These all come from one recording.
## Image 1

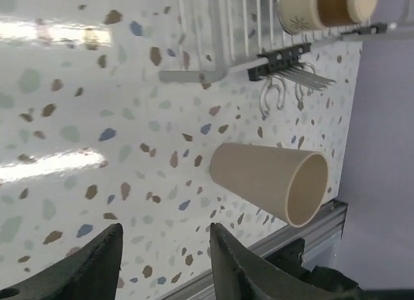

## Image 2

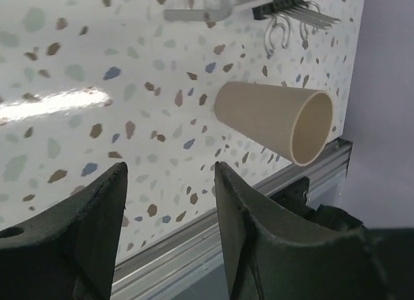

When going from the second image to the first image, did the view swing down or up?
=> up
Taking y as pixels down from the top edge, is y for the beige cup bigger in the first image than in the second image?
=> yes
